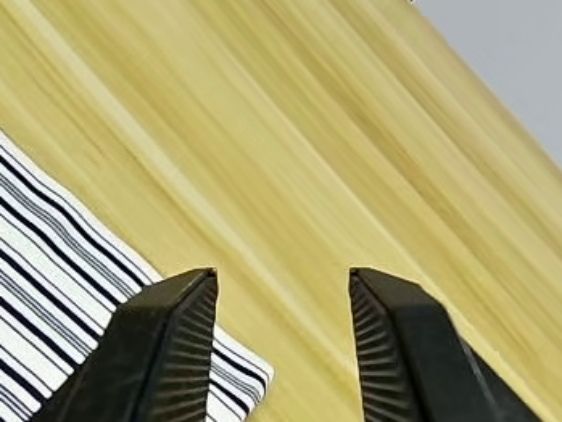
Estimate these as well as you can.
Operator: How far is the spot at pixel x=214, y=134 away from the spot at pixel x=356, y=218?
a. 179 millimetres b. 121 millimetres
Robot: b.
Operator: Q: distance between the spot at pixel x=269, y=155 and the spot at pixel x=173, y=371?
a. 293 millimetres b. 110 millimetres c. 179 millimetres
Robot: a.
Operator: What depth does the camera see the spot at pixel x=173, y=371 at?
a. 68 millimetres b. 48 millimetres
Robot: a.
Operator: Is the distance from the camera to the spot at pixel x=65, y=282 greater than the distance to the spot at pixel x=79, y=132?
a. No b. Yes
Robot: a.
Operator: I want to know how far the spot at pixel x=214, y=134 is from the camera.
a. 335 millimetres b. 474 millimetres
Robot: a.
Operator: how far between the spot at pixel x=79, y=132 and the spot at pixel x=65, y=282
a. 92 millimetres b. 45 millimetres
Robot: a.
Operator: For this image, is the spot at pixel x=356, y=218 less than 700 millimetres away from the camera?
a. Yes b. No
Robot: a.
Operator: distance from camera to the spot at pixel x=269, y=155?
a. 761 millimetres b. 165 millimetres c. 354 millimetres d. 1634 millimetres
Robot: c.
